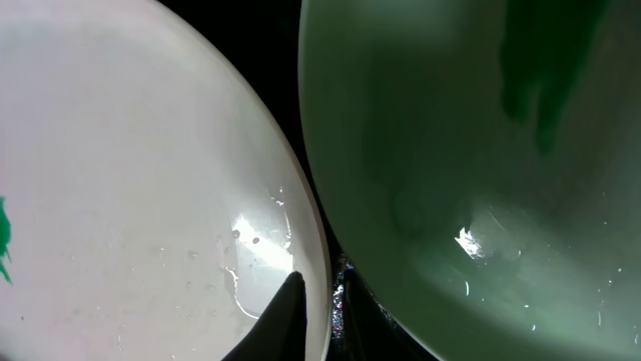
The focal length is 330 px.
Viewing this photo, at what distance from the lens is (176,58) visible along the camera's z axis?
9.0 cm

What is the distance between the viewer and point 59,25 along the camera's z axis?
0.092 metres

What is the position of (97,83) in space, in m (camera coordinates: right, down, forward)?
(-0.067, -0.029, 0.099)

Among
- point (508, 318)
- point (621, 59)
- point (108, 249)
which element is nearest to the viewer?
point (621, 59)

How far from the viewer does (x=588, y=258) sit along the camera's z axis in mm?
87

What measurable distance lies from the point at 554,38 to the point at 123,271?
6.00 inches

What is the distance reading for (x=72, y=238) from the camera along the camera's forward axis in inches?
4.74

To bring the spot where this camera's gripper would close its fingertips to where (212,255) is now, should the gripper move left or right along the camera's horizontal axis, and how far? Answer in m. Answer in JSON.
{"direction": "left", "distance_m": 0.036}

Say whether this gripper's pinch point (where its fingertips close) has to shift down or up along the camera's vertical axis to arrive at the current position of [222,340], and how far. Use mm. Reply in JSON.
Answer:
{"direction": "down", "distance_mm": 26}

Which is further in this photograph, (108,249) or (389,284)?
(108,249)

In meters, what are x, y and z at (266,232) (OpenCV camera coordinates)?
(-0.016, 0.017, 0.105)

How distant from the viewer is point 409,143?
3.42 inches

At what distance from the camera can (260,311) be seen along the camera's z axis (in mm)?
115

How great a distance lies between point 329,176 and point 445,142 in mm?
33

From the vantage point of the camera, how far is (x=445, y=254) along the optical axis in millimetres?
94

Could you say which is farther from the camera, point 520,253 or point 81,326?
point 81,326

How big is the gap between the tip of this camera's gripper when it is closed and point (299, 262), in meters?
0.014

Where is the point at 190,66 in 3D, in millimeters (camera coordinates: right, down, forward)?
(-35, -31, 90)

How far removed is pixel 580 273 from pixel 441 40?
0.242 ft

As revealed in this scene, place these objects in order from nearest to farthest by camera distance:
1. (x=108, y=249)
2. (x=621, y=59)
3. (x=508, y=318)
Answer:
(x=621, y=59), (x=508, y=318), (x=108, y=249)

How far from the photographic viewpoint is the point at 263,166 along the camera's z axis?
0.318 feet

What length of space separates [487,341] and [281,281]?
6.5 centimetres

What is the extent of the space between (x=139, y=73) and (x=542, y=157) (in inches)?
4.53

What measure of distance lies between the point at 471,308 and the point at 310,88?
3.09 inches

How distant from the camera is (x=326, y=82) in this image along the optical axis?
8.5 centimetres

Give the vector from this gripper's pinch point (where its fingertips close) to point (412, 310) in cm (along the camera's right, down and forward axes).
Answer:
(2.8, 0.4, 0.0)
